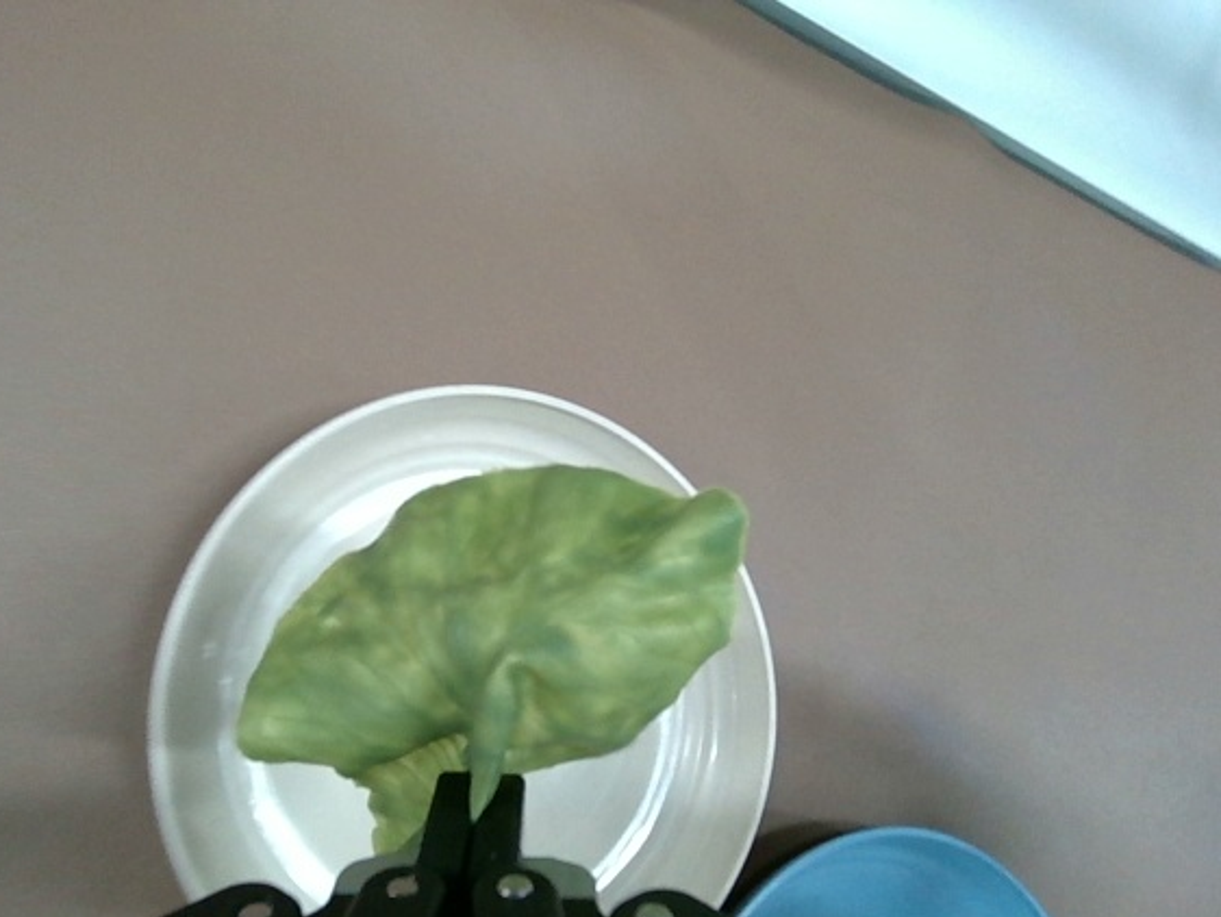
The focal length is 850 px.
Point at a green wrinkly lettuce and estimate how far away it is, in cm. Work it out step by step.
Pixel: (533, 609)
Edges: (240, 747), (746, 517)
Span in the image = sqrt((746 - 240)^2 + (747 - 517)^2) = 556 px
Physical span ≈ 10.4 cm
Distance from the camera = focal length * physical span / span in the image = 850 * 10.4 / 556 = 15.9 cm
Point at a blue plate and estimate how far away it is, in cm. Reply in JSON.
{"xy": [900, 911], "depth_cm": 32.1}
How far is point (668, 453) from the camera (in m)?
0.313
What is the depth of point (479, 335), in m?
0.291
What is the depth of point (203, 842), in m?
0.217
